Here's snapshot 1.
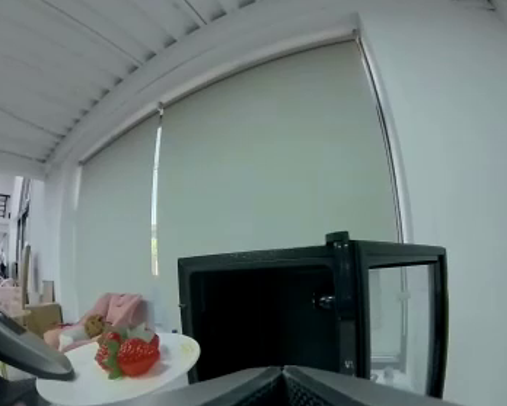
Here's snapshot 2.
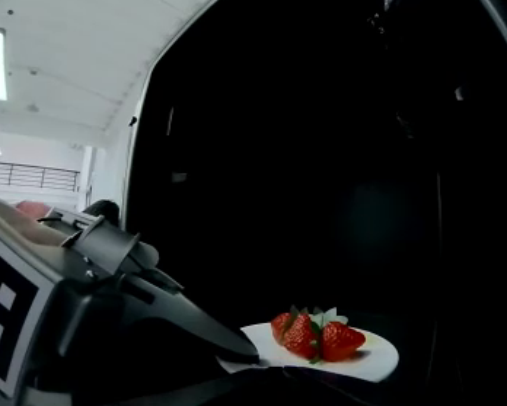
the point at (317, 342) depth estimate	14 centimetres.
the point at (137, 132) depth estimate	23 centimetres.
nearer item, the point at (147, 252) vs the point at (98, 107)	The point at (147, 252).
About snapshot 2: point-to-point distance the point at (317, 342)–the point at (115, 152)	365 centimetres.
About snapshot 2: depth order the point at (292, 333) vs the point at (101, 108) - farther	The point at (101, 108).
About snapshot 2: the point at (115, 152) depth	304 centimetres.
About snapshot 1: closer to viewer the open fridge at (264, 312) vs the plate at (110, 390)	The plate.
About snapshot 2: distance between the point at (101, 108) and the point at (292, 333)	405 centimetres.
